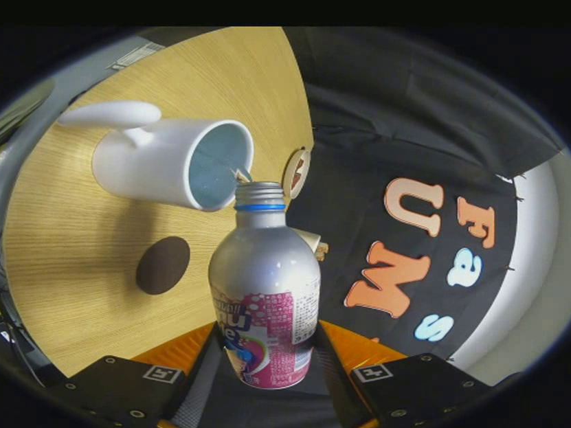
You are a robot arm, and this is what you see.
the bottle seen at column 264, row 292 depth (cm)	10.7
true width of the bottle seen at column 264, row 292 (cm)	6.2
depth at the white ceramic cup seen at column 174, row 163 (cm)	11.5
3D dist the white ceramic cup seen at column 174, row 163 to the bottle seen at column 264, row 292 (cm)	9.8
